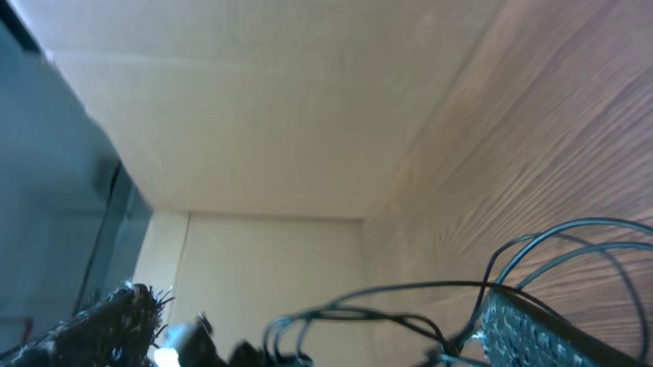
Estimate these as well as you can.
How far is it from the spot at x=609, y=123 over to the spot at x=561, y=84, in m? Just the number.
0.084
What's the camera depth reading for the spot at x=556, y=294, in m? Just the number.
0.405
From this vantage point, how far off is the spot at x=435, y=155, in m? Just the number.
0.720
What depth does the camera see the spot at x=609, y=123 at, in m? Just the number.
0.346
What's the z-distance of the spot at x=122, y=191 from the camera, in m? Just the number.
3.311
